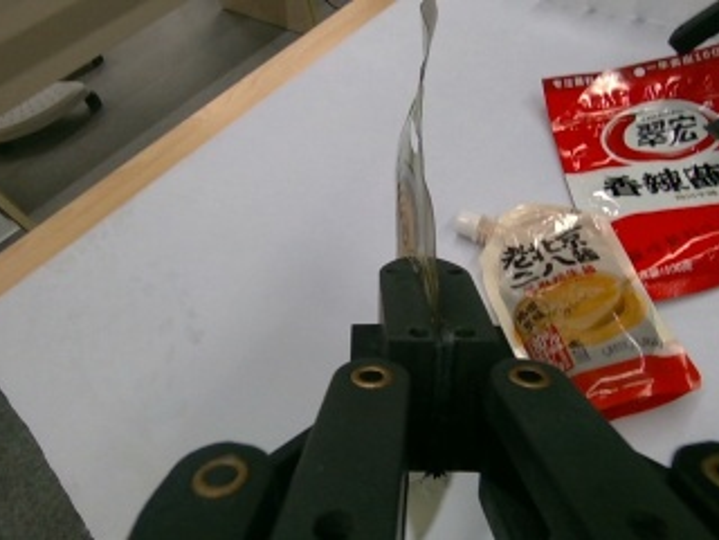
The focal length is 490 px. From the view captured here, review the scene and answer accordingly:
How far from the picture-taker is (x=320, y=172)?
43.8cm

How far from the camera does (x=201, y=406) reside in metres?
0.326

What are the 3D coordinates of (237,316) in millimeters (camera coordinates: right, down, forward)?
(-91, 34, 363)

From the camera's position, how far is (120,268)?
0.415 metres

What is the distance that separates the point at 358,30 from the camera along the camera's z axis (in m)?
0.569

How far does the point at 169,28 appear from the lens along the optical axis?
205.7 centimetres

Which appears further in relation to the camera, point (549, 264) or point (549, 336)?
point (549, 264)

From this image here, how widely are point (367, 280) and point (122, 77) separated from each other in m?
1.933

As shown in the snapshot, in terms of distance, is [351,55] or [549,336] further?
[351,55]

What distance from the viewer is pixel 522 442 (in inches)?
2.40

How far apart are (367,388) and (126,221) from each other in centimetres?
43.9

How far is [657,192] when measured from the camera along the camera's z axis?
1.115ft

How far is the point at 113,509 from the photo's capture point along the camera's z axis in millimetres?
296

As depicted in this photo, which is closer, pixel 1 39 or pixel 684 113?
pixel 684 113

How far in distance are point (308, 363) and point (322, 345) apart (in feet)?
0.050

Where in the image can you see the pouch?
(414, 192)

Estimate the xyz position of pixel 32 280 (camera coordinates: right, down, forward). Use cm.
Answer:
(-28.6, 0.9, 42.9)

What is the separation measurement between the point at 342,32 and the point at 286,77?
104 millimetres
